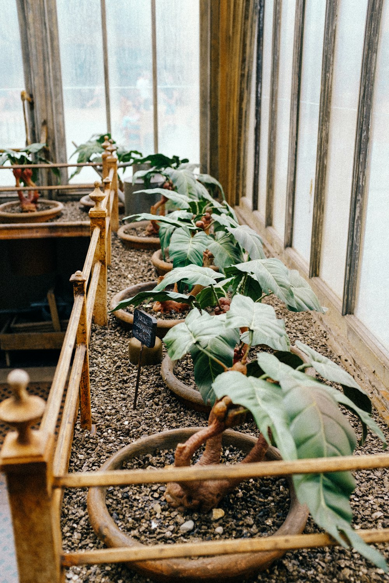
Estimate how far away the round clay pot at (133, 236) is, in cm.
416.0
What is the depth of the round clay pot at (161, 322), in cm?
287.9
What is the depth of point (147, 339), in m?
2.049
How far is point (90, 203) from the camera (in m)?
5.035
